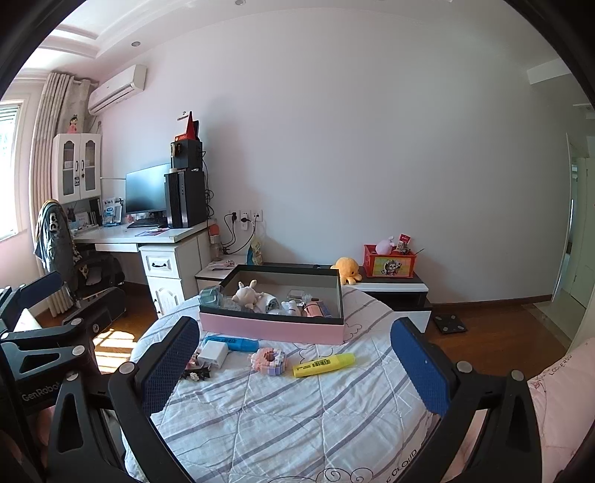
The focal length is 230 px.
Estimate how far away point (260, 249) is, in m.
1.67
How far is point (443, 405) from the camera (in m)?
0.05
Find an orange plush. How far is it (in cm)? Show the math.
Pixel: (348, 267)
Opposite edges: (339, 258), (355, 283)
Apparent size = sqrt((355 - 339)**2 + (283 - 258)**2) = 30 px
Actual size ~ 18.0 cm
Depth = focal length * actual size / apparent size = 230 * 18.0 / 30 = 138.0 cm
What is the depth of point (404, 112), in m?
1.28
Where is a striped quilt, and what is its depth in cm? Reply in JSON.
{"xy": [356, 423], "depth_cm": 23.2}
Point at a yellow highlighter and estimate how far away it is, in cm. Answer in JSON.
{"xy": [331, 363], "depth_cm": 33.6}
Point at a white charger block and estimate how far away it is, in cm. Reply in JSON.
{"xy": [214, 353], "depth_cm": 34.6}
